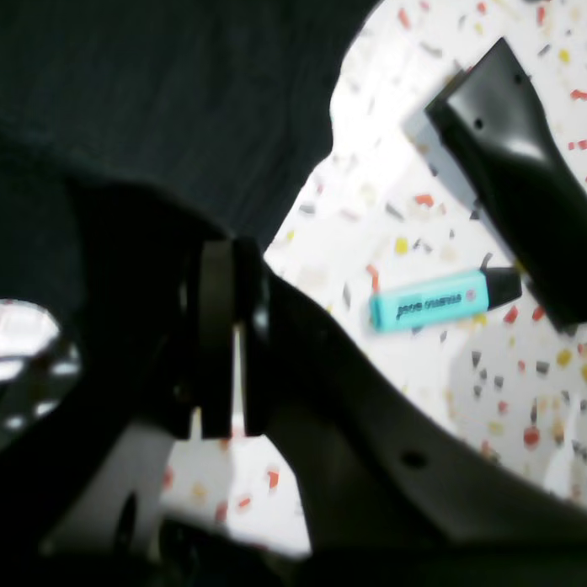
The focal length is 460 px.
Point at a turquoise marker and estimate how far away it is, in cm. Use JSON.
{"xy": [452, 297], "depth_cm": 27.2}
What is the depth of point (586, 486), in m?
0.33
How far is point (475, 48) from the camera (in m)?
0.29
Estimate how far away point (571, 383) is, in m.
0.32
